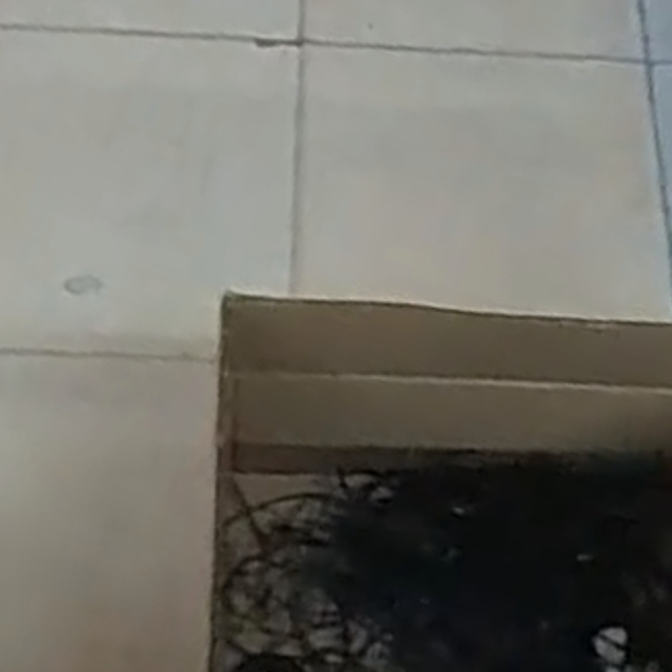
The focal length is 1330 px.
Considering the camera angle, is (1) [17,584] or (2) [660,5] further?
(2) [660,5]

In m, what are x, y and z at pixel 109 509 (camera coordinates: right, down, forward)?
(-0.209, 0.159, 1.245)

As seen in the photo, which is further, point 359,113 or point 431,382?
point 359,113

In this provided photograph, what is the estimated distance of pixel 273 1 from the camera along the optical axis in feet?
5.16

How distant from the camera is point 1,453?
1.27 metres

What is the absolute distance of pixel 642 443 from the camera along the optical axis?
1163mm

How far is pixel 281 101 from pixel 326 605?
0.59 metres

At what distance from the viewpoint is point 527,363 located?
1.02 m

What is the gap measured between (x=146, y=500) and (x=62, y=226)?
404mm

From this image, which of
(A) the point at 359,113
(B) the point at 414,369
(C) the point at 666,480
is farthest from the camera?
(A) the point at 359,113

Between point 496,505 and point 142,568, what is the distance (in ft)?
1.07

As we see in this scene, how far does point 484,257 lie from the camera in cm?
146.6

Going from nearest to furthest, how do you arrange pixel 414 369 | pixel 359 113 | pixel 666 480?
pixel 414 369 → pixel 666 480 → pixel 359 113

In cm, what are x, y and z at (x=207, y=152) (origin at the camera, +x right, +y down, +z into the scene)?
(-14.7, -21.0, 151.6)

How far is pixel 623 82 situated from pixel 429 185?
259 mm

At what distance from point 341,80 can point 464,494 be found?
523 millimetres

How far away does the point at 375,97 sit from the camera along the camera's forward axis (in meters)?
1.49

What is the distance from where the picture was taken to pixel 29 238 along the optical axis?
1.49 m

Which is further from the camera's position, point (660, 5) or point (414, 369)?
point (660, 5)

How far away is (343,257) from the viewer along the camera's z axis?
1.49 m

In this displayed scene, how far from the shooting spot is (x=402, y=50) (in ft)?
4.93

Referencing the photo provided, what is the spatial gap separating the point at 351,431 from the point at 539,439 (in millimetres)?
166

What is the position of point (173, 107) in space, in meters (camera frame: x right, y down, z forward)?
(-0.187, -0.263, 1.519)
